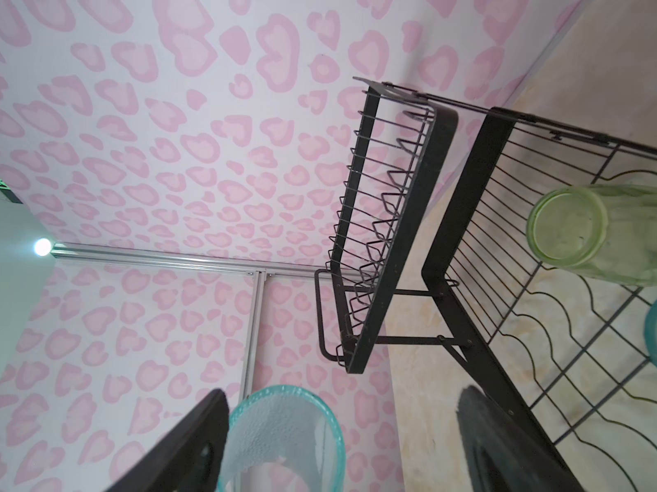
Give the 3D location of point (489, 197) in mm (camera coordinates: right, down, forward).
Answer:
(264, -74, 442)

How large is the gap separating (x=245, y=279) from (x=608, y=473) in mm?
840

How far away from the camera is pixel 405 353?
0.690 metres

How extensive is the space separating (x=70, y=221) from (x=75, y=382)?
374 millimetres

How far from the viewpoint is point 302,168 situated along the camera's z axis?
0.595 meters

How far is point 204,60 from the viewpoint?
0.431 metres

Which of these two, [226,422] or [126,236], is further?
[126,236]

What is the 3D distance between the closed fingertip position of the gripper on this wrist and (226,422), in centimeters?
4.0

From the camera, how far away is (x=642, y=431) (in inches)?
9.35

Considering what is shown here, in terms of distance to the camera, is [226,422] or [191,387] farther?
[191,387]

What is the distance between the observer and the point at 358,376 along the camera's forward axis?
2.711 feet

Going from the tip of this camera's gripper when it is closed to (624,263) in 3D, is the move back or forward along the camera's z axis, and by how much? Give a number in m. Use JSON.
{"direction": "forward", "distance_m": 0.108}

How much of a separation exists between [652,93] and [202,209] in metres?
0.773

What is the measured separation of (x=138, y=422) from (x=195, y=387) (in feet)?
0.433

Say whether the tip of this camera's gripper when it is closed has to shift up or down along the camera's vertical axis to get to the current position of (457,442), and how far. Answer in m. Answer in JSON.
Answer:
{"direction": "down", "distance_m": 0.275}

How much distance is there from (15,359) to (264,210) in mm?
681

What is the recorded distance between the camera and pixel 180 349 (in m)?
0.766

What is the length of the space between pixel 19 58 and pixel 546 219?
73.0 centimetres

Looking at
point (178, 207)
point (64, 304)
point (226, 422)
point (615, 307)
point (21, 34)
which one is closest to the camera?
point (226, 422)

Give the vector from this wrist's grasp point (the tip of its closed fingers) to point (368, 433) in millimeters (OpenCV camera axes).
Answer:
(109, 436, 666)

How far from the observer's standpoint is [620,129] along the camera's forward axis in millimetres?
279

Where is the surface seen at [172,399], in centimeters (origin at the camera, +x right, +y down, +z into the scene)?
(-39.3, 36.2, 71.1)

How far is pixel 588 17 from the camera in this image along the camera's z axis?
1.058 ft

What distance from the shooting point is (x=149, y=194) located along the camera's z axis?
66.5cm

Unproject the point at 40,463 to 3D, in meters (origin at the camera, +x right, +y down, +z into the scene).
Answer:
(-0.619, 0.438, 0.615)

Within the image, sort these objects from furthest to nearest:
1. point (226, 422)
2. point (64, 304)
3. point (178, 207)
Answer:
point (64, 304), point (178, 207), point (226, 422)

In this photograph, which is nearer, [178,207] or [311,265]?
[178,207]
